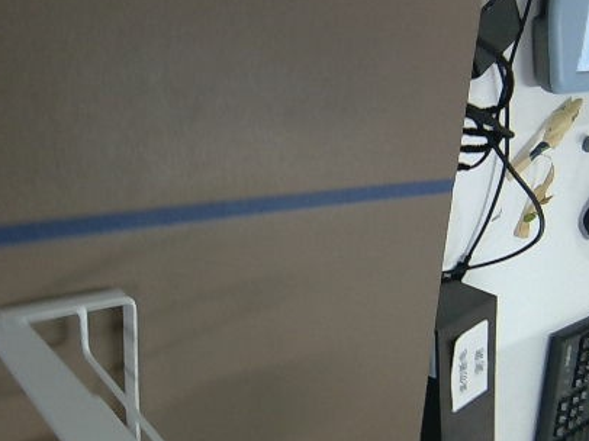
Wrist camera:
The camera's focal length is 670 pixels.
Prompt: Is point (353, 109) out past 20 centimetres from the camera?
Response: Yes

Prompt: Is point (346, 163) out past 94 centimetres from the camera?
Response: No

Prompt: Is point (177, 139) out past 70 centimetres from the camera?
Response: No

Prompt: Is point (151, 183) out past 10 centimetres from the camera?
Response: Yes

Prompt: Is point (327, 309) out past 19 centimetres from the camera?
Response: Yes

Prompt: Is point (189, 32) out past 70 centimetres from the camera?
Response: No

